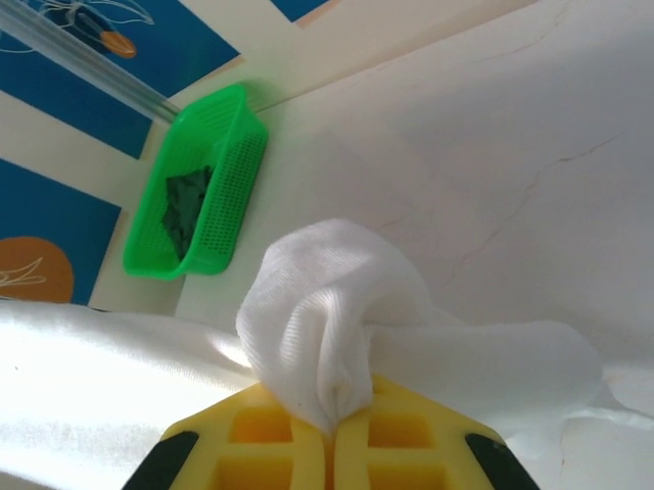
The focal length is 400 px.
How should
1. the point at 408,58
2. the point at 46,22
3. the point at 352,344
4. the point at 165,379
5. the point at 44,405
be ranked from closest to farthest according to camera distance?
the point at 352,344, the point at 165,379, the point at 44,405, the point at 408,58, the point at 46,22

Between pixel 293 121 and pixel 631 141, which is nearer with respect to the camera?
pixel 631 141

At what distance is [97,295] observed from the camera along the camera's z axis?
0.750 meters

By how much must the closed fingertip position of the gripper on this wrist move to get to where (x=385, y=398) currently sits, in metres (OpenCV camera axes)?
(0.010, -0.005, -0.020)

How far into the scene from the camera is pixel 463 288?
421 millimetres

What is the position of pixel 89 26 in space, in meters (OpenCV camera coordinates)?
(-0.408, -0.379, 0.687)

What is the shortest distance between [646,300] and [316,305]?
35.5cm

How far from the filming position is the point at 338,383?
71 millimetres

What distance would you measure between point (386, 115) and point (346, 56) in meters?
0.144

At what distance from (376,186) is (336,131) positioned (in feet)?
0.503

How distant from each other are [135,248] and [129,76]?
0.344 metres

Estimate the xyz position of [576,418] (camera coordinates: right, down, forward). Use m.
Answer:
(0.202, 0.139, 0.319)

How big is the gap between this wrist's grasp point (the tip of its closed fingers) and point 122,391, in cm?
6.6

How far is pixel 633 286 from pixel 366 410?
1.170 feet

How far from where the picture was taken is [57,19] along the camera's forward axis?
68.4cm

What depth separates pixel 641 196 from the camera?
1.137ft

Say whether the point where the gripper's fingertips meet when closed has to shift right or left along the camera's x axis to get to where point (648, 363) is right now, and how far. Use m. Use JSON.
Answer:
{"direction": "right", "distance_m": 0.246}

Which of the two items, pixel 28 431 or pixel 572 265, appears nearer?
pixel 28 431

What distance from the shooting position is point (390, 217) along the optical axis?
1.693 feet

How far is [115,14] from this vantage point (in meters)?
0.653

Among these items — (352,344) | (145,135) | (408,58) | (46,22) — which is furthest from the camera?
(145,135)

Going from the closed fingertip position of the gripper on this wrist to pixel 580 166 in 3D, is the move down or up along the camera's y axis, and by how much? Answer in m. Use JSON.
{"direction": "up", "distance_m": 0.110}

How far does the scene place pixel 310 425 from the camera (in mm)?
65

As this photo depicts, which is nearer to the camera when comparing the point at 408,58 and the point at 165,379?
the point at 165,379

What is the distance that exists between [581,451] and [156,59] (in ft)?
2.752

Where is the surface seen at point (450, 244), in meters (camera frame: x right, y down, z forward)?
(0.140, -0.001, 0.449)

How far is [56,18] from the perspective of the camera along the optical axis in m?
0.685
